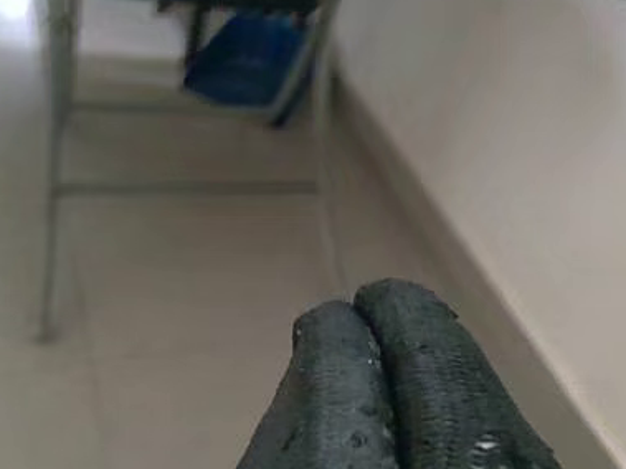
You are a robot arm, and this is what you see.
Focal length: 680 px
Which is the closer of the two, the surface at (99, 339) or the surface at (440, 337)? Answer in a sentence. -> It looks like the surface at (440, 337) is nearer.
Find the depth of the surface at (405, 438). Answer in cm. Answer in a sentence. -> It's about 6.5 cm away.
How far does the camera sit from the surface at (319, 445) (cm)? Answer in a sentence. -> The camera is 6.2 cm from the surface at (319, 445).
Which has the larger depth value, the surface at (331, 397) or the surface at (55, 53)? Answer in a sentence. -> The more distant is the surface at (55, 53).
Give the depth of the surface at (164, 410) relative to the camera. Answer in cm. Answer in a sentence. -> Its depth is about 85.8 cm.
